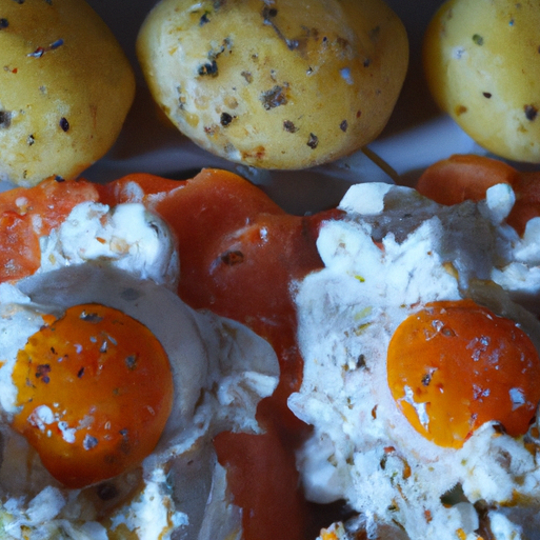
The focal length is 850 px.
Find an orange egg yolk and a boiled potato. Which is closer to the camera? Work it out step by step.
Orange egg yolk: at (92, 394), depth ~ 16.6 cm
Boiled potato: at (274, 64), depth ~ 20.2 cm
Compare the depths: 16.6 < 20.2
Answer: orange egg yolk
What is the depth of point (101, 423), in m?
0.168
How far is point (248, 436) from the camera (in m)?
0.208
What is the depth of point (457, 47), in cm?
21.4
